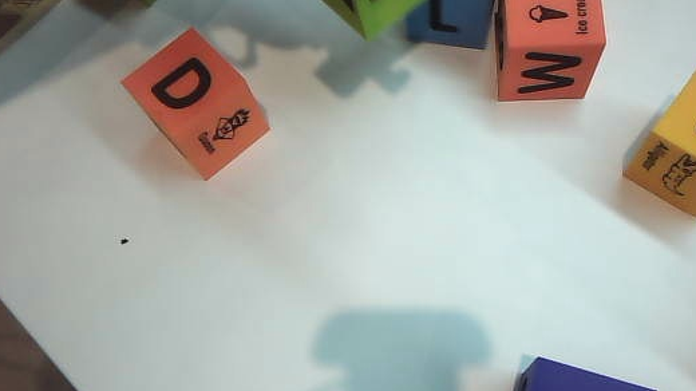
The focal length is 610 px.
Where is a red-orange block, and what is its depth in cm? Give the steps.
Position in the image: (188, 87)
Endpoints: (163, 131), (236, 70)
Span in the image = √((236 − 163)² + (131 − 70)²) = 95 px
Physical span ≈ 5.1 cm
Depth = focal length × physical span ÷ span in the image = 610 × 5.1 ÷ 95 = 32.7 cm
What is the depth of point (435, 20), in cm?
36.9
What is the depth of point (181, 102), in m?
0.327
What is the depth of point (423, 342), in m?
0.325
